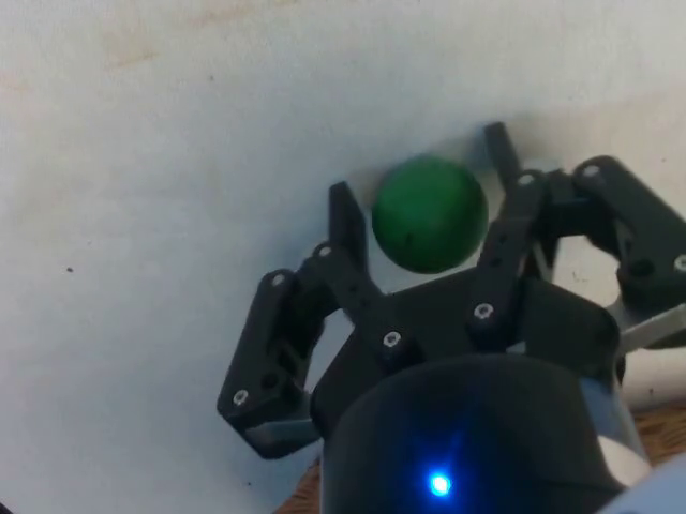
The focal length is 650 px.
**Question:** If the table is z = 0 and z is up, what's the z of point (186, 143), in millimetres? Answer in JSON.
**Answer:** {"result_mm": 0}

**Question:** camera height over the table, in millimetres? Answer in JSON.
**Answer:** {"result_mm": 222}

